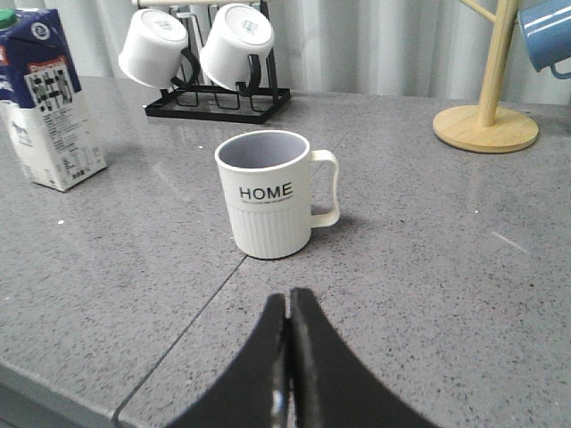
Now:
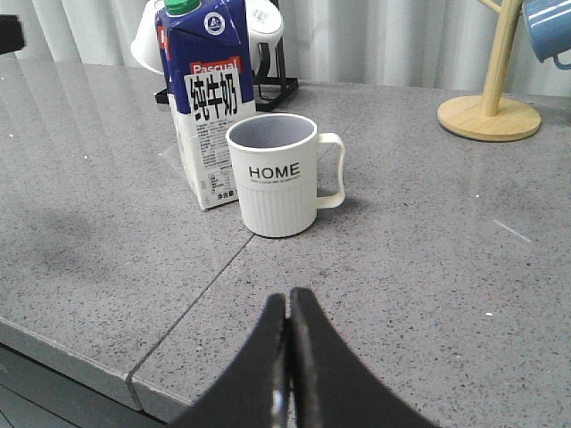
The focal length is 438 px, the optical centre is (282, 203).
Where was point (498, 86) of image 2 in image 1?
[494, 95]
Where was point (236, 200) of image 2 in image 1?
[228, 220]
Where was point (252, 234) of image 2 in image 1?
[245, 256]
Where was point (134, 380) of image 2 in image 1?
[120, 418]
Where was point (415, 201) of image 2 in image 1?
[412, 217]
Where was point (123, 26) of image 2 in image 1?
[111, 37]
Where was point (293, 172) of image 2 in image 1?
[285, 192]
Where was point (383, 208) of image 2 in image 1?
[379, 225]
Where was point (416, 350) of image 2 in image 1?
[417, 382]
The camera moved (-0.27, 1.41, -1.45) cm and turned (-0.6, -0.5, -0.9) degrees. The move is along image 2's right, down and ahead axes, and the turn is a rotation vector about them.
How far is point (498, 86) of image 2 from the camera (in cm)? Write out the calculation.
In image 1: (494, 95)
Lens distortion: small
Without the rotation = (494, 95) rotated by (0.6, 0.5, 0.9) degrees = (501, 93)
Parallax in y = 93 - 86 = 7 px, too small to triangulate
Depth by eye: about 56.2 cm
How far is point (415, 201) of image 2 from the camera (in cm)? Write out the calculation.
In image 1: (412, 217)
Lens distortion: small
Without the rotation = (412, 217) rotated by (0.6, 0.5, 0.9) degrees = (416, 215)
Parallax in y = 215 - 201 = 14 px
Pixels from centre = 215 - 203 = 12 px
Depth = (focal length * move down - pixels from centre * move ahead) / parallax = (438 * 1.41 - 12 * (-1.45)) / 14 = (617.58 - (-17.4)) / 14 = 634.98 / 14 = 45.4 cm
